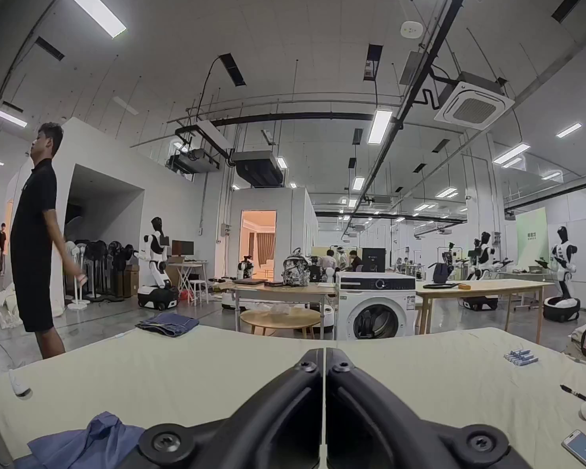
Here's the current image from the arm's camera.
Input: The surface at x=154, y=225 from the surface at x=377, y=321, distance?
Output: roughly 3.76 metres
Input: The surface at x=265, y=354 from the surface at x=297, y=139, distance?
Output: roughly 8.16 metres
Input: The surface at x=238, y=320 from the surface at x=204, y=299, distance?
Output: roughly 3.03 metres
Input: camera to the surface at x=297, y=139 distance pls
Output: roughly 7.94 metres
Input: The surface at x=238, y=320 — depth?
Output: roughly 1.96 metres
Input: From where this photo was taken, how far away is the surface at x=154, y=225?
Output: roughly 3.53 metres
